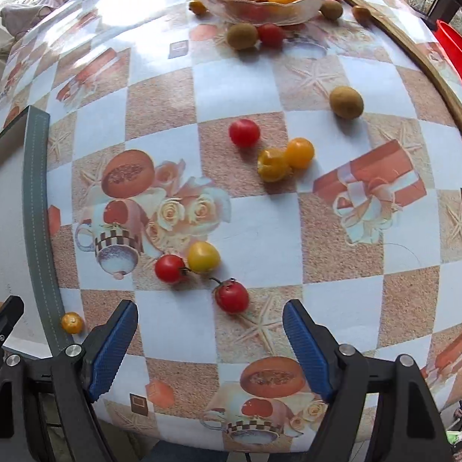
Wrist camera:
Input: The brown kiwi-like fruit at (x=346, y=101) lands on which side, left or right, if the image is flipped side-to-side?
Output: left
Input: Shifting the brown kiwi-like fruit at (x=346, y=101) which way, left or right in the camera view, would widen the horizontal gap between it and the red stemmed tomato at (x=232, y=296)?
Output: right
